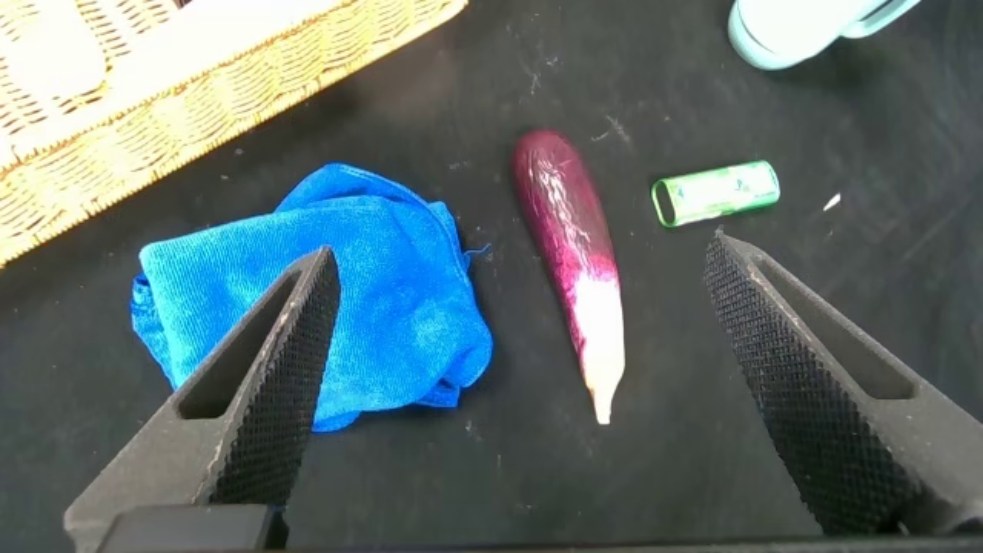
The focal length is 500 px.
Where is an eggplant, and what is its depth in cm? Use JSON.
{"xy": [572, 252], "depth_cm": 27.5}
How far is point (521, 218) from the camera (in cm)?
30.9
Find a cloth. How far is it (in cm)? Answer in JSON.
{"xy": [395, 304], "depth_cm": 24.5}
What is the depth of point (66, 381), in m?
0.243
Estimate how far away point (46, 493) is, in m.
0.230
